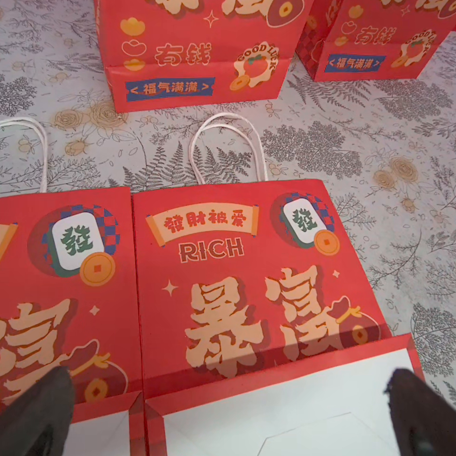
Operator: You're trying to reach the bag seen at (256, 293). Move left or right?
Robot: right
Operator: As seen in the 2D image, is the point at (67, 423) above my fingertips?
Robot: no
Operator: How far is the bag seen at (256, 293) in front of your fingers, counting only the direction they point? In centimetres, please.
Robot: 14.6
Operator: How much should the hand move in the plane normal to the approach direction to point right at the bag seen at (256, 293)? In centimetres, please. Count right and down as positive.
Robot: (1.3, 10.3)
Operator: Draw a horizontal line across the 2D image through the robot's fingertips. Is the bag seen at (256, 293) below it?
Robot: no
